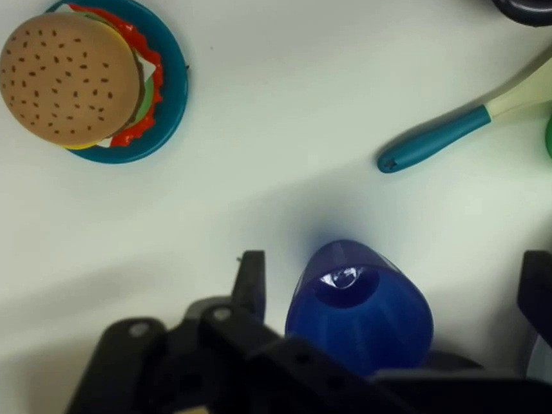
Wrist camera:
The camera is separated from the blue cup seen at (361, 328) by 30.4 cm.
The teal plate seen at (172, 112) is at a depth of 28.9 cm.
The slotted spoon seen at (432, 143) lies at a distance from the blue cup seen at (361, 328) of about 12.6 cm.
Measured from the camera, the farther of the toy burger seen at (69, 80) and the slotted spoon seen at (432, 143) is the slotted spoon.
